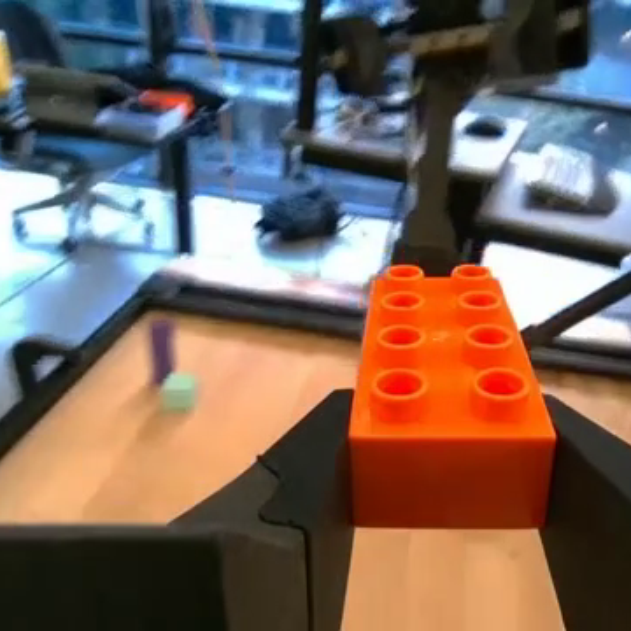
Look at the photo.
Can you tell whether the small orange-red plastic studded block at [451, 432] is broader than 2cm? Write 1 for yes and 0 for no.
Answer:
1
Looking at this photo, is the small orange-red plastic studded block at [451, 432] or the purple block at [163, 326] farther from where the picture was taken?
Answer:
The purple block
